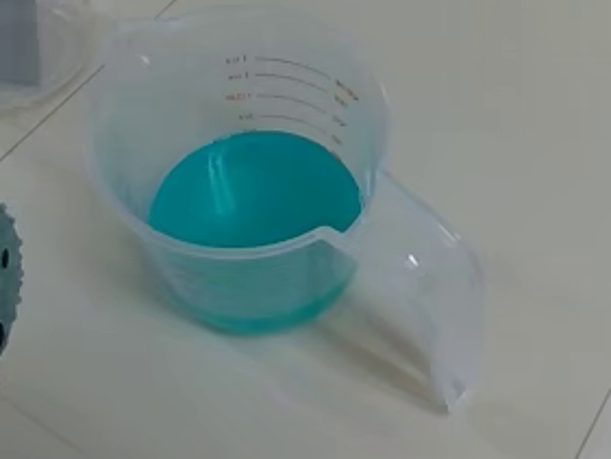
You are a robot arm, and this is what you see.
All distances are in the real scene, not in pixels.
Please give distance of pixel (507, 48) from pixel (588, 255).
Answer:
Measured in 3D, the distance from pixel (507, 48) to pixel (588, 255) is 4.3 in.
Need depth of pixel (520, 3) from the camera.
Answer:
From where the picture was taken, pixel (520, 3) is about 15.7 in away.
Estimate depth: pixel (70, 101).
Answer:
From the viewpoint of this photo, pixel (70, 101) is 14.9 in away.
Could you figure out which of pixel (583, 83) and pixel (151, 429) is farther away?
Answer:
Given pixel (583, 83) and pixel (151, 429), the farther one from the lens is pixel (583, 83).
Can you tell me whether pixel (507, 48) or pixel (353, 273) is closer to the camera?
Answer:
Between pixel (507, 48) and pixel (353, 273), the one closer to the camera is pixel (353, 273).
